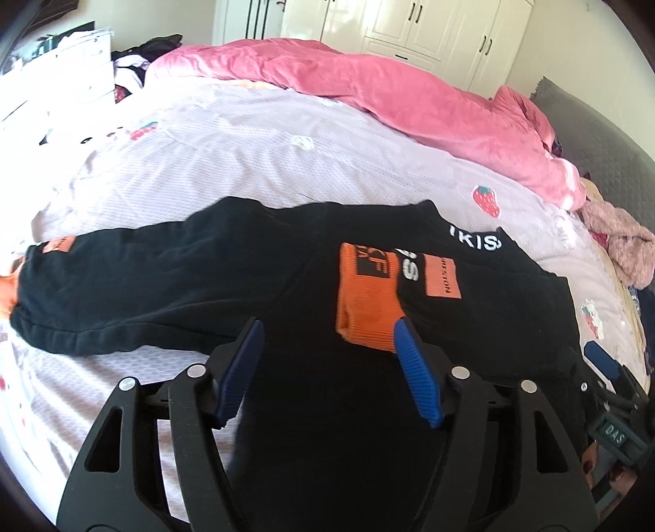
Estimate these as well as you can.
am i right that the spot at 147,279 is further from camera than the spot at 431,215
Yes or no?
no
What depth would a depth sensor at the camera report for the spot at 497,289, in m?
approx. 0.232 m
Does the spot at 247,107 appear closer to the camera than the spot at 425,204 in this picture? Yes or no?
no
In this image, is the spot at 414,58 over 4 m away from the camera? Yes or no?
no
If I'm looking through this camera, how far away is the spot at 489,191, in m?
approx. 0.367 m
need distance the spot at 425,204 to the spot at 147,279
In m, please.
approx. 0.294 m
